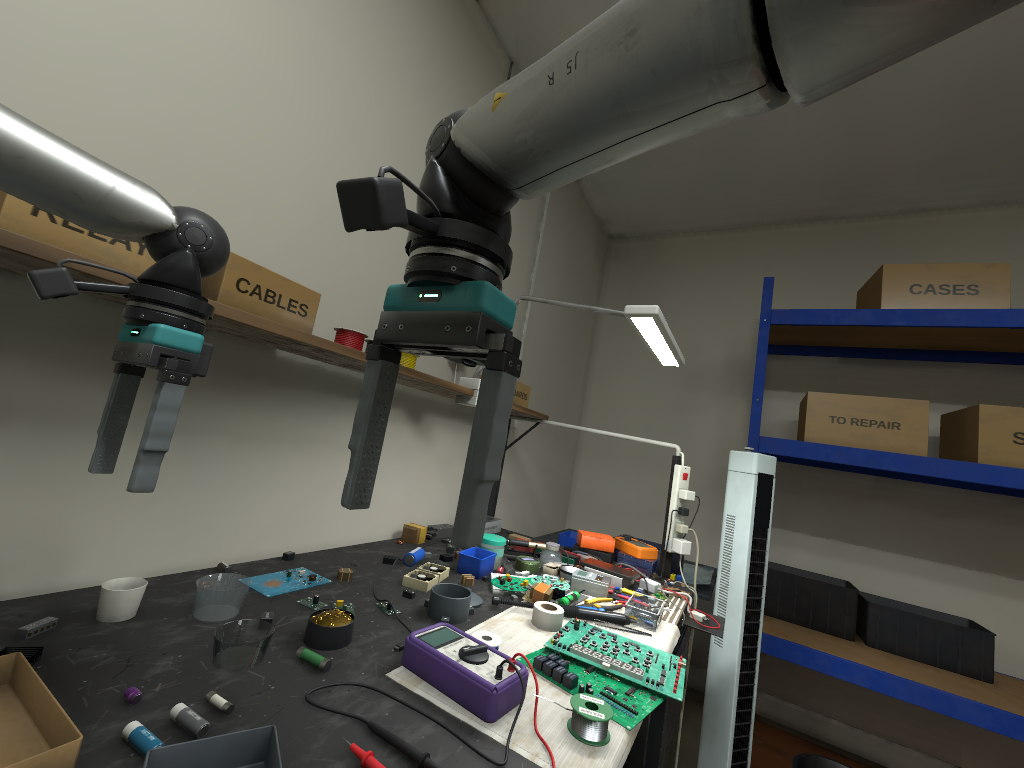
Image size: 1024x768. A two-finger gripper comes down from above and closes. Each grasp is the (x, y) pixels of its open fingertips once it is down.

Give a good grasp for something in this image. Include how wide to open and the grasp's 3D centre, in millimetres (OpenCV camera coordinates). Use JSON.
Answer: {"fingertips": [[559, 715], [618, 736]], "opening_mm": 76, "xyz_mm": [99, 442, 548]}

